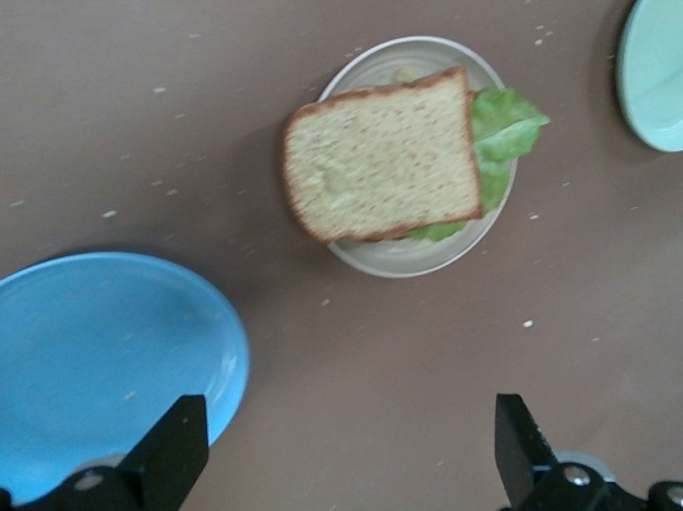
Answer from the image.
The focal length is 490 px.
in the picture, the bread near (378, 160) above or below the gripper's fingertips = Above
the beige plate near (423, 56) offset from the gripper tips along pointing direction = 24.8 cm
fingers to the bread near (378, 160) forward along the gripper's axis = 20.9 cm
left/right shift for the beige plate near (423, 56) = Right by 4.2 cm
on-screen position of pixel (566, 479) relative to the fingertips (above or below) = Below
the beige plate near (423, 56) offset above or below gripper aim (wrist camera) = Up by 17.4 cm
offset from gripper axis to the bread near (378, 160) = Right by 0.5 cm, up by 8.8 cm
